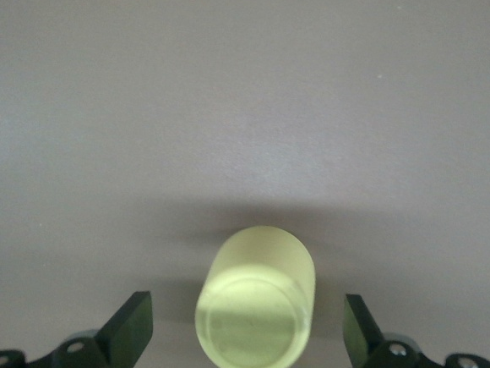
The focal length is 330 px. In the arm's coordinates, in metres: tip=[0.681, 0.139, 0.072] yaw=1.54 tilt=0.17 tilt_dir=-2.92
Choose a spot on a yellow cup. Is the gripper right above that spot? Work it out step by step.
Yellow cup: at (254, 309)
Spot straight below the gripper: (250, 302)
Error right in the image ≈ 0.003 m
Error up in the image ≈ -0.001 m
Image right, in the arm's axes = (cos(yaw), sin(yaw)) = (cos(1.54), sin(1.54)) = (0.031, 1.000)
Image up, in the arm's axes = (-sin(yaw), cos(yaw)) = (-1.000, 0.031)
Move = error right × image right + error up × image up = 0.003 × (0.031, 1.000) + (-0.001) × (-1.000, 0.031) = (0.001, 0.003) m
New position = tip + move = (0.681, 0.139) + (0.001, 0.003) = (0.682, 0.142) m
Length of the move = √(0.001² + 0.003²) = 0.003 m
Lined up (within 0.02 m)? 0.003 < 0.02, so yes
